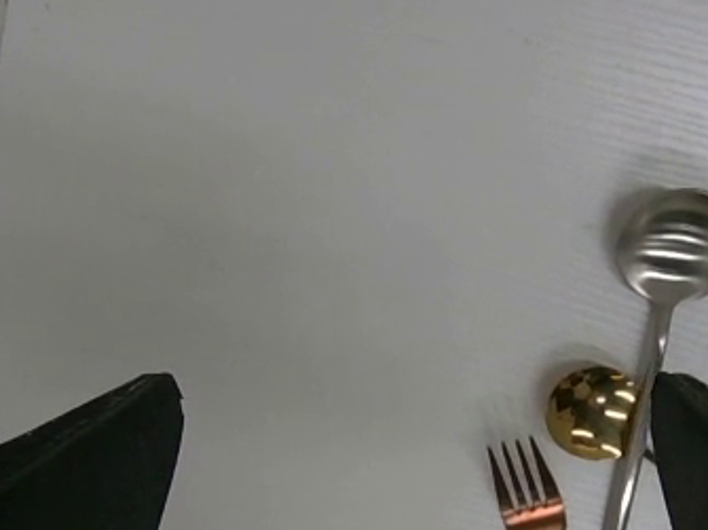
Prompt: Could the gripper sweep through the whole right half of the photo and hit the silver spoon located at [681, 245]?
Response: yes

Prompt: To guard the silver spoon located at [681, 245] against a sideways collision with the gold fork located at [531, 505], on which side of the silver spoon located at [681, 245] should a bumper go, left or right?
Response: left

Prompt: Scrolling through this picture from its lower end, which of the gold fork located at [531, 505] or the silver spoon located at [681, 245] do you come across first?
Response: the gold fork

